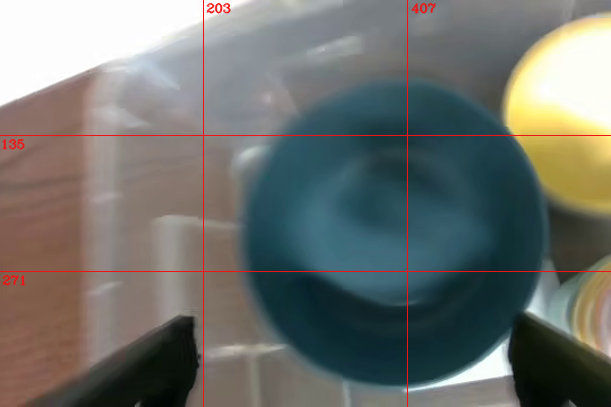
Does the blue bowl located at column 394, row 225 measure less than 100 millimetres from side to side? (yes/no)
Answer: no
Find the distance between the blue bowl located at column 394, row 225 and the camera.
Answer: about 258 millimetres
